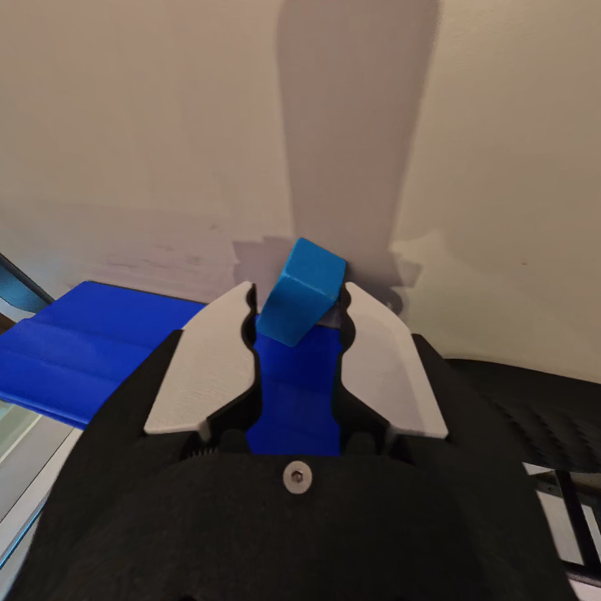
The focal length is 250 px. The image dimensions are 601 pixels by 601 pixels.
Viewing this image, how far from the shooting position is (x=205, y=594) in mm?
36

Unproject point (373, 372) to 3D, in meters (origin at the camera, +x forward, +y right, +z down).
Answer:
(0.077, 0.022, 0.022)

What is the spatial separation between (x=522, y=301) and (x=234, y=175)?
0.514 feet

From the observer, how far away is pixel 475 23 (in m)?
0.07

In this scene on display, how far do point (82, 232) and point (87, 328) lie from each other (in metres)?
0.07

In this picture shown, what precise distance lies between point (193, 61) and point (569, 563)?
2.858 feet

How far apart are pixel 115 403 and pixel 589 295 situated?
0.625 ft

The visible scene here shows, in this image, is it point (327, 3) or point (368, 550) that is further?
point (327, 3)

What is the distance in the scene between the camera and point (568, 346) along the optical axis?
14.2 cm

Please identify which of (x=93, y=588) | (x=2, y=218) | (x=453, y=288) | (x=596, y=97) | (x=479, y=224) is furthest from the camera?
(x=2, y=218)

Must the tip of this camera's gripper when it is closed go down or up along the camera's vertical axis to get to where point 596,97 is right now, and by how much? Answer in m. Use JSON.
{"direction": "up", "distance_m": 0.050}

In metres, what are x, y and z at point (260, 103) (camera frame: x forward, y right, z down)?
(0.095, -0.015, -0.074)

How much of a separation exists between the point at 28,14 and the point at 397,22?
0.13 m

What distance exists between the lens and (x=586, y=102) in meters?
0.07

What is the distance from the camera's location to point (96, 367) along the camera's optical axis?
163mm

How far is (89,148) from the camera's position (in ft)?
0.42

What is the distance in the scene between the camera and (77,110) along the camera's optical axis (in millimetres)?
115

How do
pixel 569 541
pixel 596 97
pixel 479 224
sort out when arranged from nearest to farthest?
pixel 596 97
pixel 479 224
pixel 569 541

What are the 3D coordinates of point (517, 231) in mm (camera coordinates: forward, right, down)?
(104, 90, -29)

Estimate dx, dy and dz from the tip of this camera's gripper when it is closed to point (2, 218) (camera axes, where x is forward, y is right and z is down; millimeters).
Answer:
(52, -232, -56)

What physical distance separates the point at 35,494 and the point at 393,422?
3.67 metres

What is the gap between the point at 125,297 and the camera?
21.4 centimetres

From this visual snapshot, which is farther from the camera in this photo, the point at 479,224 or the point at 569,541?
the point at 569,541

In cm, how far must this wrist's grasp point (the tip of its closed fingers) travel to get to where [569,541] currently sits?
234.7

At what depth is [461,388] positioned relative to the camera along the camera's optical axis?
0.07 metres

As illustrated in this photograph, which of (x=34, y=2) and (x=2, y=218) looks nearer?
(x=34, y=2)

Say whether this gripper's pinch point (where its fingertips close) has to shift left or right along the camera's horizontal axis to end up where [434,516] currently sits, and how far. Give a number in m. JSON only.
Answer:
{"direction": "right", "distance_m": 0.024}
